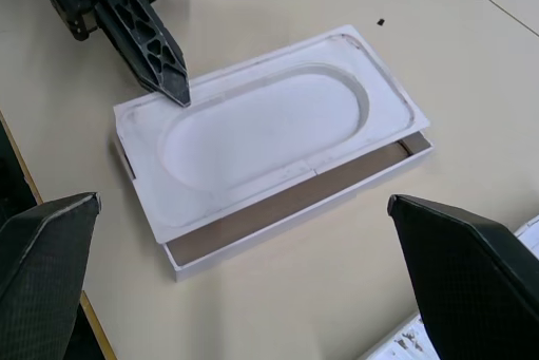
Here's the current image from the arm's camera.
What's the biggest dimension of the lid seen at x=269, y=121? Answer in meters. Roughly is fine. 0.17 m.
